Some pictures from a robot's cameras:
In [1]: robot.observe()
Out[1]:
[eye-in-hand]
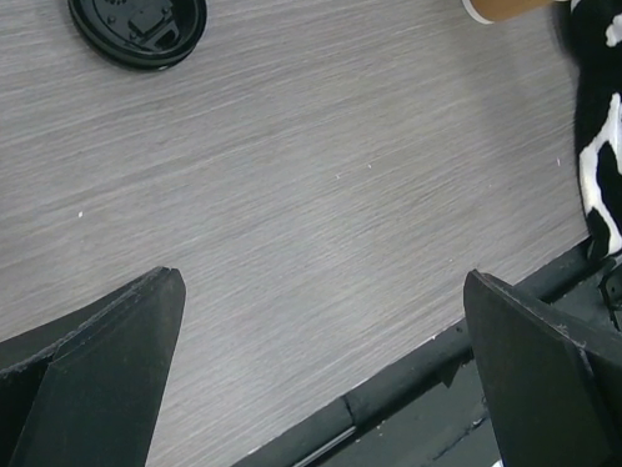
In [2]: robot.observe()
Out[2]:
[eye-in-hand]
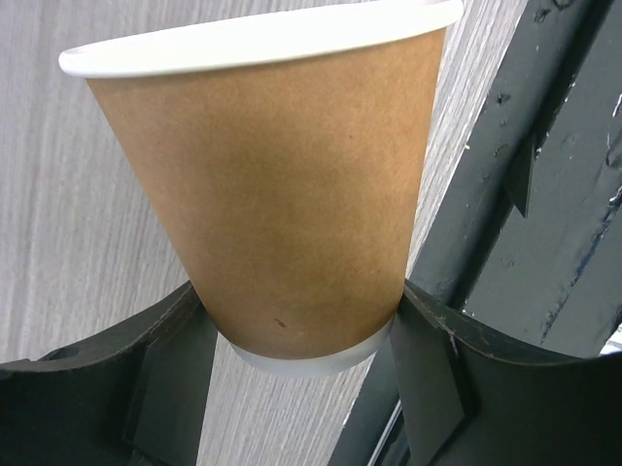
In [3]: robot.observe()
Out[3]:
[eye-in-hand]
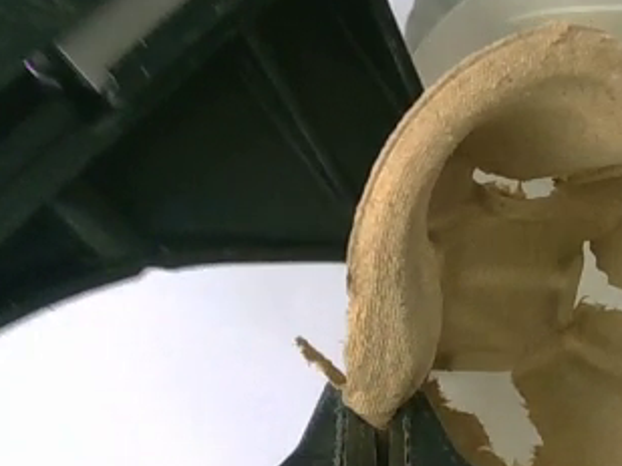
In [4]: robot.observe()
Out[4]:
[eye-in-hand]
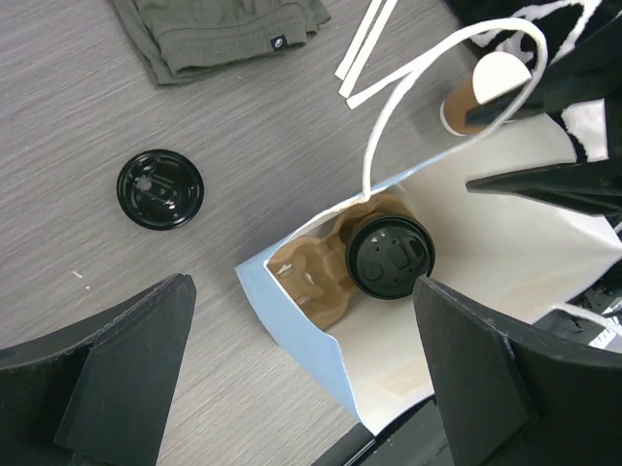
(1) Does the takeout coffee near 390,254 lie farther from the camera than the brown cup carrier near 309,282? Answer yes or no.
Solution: No.
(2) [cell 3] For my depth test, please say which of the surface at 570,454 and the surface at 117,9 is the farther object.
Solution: The surface at 570,454.
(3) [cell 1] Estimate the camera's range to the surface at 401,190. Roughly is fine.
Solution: 455 millimetres.
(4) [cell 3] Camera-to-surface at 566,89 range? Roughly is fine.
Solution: 122 millimetres.
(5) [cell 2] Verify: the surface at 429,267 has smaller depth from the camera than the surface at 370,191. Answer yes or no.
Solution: No.
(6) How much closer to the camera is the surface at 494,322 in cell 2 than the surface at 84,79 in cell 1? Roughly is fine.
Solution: 101 millimetres.
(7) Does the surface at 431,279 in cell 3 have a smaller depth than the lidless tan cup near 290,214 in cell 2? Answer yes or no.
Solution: No.
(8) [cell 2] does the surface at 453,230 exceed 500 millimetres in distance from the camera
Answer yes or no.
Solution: No.
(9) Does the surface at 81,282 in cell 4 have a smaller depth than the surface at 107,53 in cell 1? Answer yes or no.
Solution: No.
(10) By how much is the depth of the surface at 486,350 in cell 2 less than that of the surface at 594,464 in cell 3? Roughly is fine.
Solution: 92 millimetres.
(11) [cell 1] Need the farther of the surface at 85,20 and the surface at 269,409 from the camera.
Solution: The surface at 269,409.
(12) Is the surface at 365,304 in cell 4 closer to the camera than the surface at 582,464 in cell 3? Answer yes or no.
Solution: No.
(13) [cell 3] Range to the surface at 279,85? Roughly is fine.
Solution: 142 millimetres.
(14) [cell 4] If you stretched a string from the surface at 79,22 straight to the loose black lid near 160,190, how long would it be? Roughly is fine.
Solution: 212 millimetres.
